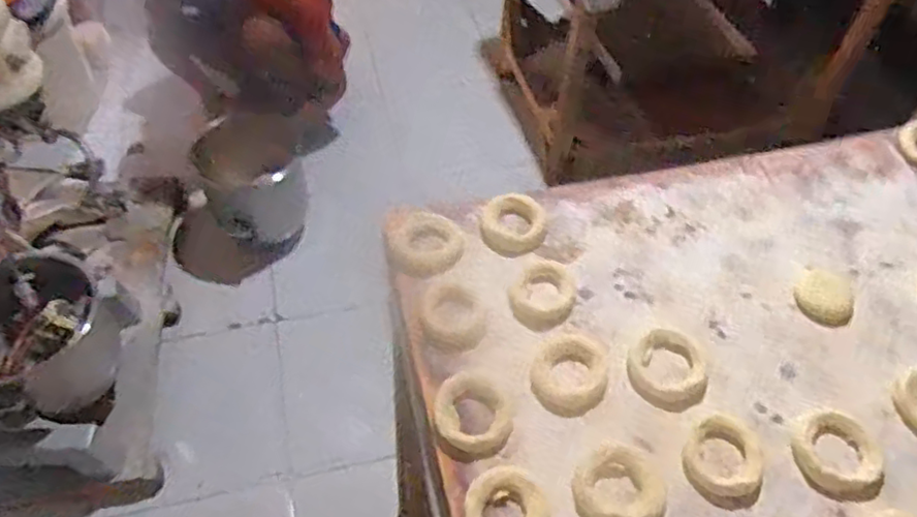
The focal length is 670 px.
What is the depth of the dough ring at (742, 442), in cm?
49.6
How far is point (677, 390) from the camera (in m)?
0.538
